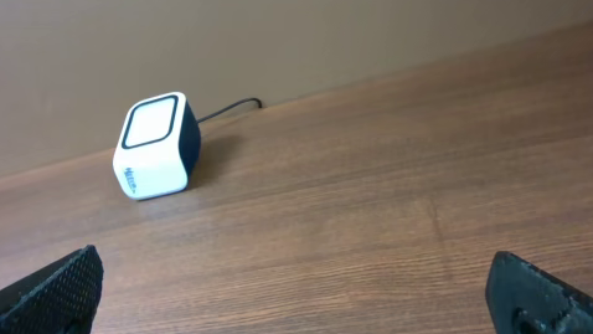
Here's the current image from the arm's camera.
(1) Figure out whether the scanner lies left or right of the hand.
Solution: left
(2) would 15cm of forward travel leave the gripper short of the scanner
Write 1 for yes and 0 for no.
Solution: 1
